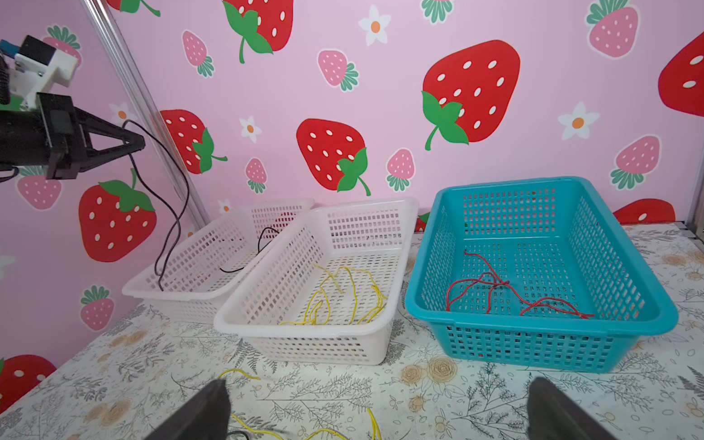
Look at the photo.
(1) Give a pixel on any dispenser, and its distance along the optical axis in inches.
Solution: I don't see the dispenser anywhere in the frame.
(2) depth of the spot at (244,392)
(in inches)
Solution: 17.9 inches or so.
(3) How far back from the lens is the white perforated plastic basket at pixel (138,291)? (in inches)
Solution: It's 22.8 inches away.
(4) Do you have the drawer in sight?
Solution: no
